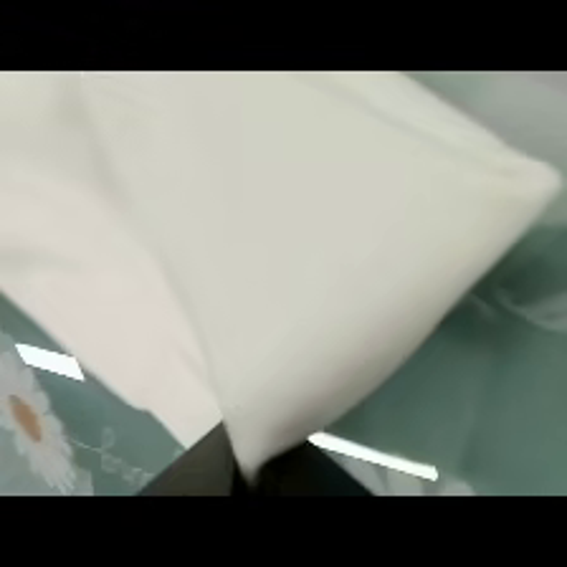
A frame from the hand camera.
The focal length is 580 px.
The distance between the lens and the spot at (522, 464) is 17.4 cm.
The distance from the camera to the spot at (429, 477) comes out to 19.9 cm.
The distance from the camera to the spot at (444, 383) is 18.1 cm.
From the lens, the spot at (504, 358) is about 16.5 cm away.
